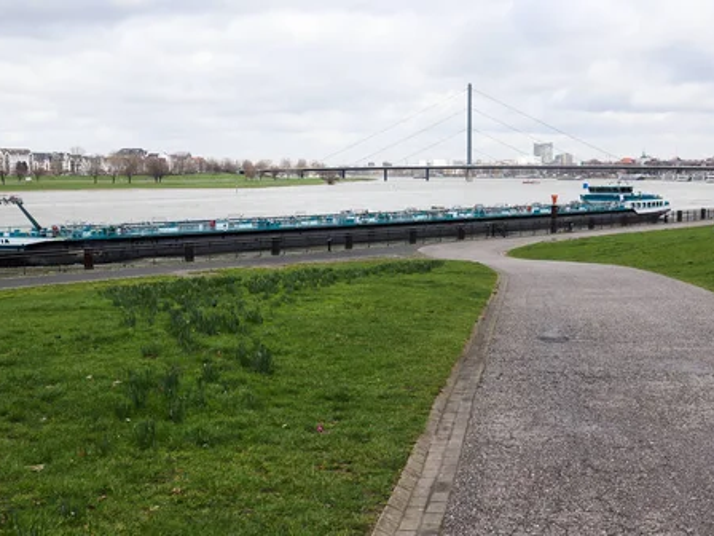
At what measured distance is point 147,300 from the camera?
49.0 ft

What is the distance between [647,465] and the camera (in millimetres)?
6702

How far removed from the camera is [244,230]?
44418 millimetres

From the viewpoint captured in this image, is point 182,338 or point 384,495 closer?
point 384,495

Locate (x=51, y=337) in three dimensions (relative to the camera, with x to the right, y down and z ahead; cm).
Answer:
(-442, 101, 1143)

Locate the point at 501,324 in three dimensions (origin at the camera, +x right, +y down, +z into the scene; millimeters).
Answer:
(2626, 1030, 13945)

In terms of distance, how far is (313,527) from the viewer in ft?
17.6

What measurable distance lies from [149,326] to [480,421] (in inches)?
247

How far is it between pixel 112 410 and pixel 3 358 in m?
2.98

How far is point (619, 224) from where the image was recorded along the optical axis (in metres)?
58.9

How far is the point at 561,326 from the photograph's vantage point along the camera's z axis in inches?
541

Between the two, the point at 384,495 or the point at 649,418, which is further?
the point at 649,418

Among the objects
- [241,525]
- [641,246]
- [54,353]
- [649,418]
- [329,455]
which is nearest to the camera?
[241,525]

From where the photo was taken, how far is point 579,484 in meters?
6.28

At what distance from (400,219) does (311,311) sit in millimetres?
37983

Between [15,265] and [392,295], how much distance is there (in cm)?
2406

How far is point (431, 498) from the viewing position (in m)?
5.98

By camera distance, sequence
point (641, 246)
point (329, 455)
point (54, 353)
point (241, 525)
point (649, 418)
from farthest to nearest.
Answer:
point (641, 246) > point (54, 353) > point (649, 418) > point (329, 455) > point (241, 525)

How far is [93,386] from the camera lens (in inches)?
342

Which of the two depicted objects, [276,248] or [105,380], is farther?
[276,248]

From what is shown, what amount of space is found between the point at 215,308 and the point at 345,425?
6971 mm

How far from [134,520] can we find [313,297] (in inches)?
412

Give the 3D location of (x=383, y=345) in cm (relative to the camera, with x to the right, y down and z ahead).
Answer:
(38, 112, 1123)
